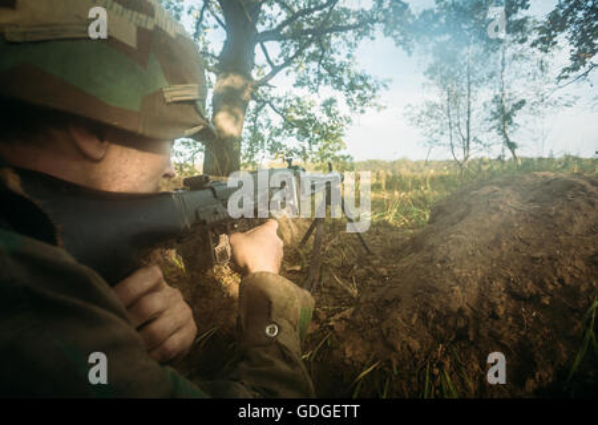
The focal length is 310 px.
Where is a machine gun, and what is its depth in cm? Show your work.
Position in the image: (149, 219)
Edges: (53, 222), (364, 243)
Apparent size = √((364 - 53)² + (243 - 222)²) = 312 px
True size ≈ 52.0 cm
Depth = focal length × true size / apparent size = 310 × 52.0 / 312 = 51.7 cm
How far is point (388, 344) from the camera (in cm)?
60.1
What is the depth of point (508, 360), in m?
0.53
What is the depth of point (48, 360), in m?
0.32
